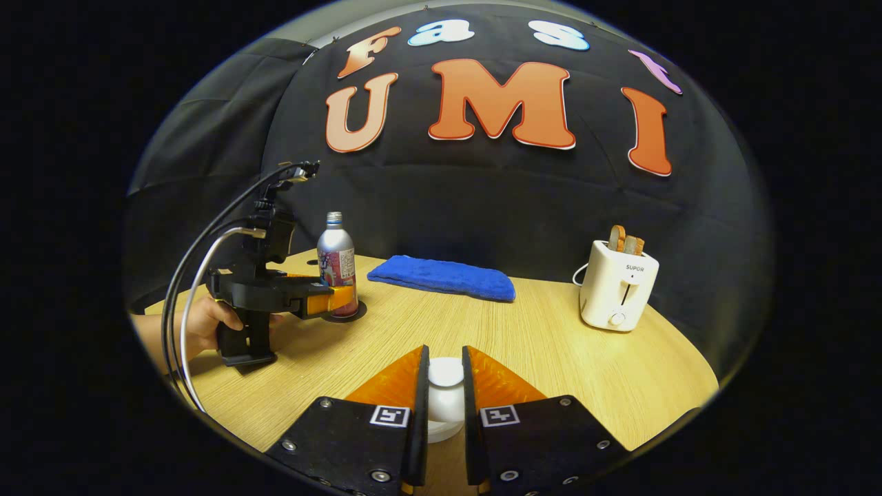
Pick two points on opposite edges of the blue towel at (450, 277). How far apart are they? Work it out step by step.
Physical size ≈ 36.6 cm
Opposite edges: (377, 267), (512, 287)
Apparent size = √((512 - 377)² + (287 - 267)²) = 136 px
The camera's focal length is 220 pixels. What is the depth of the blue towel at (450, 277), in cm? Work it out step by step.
Distance = focal length · physical size / apparent size = 220 · 36.6 / 136 = 59.2 cm
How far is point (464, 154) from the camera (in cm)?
54.5
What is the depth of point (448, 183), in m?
0.59
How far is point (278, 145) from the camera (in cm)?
77.0
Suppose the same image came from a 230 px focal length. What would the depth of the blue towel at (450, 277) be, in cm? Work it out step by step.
Distance = focal length · physical size / apparent size = 230 · 36.6 / 136 = 61.9 cm
